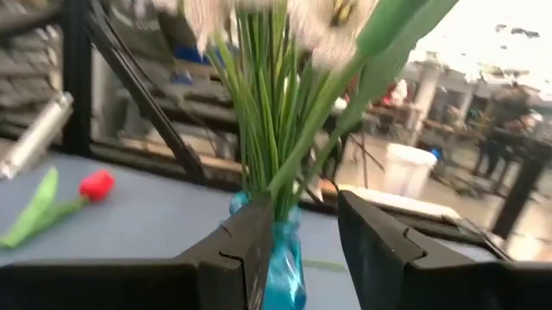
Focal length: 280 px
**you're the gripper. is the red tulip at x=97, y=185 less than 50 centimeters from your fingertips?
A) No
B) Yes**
B

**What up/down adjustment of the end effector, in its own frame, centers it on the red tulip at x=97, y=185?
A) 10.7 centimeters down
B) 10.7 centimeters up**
A

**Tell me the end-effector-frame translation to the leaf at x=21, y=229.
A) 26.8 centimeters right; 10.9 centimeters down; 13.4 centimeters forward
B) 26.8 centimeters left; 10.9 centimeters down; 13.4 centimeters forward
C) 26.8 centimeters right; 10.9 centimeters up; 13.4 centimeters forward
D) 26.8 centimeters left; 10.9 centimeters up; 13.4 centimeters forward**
B

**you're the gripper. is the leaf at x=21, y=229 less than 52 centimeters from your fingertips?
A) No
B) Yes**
B

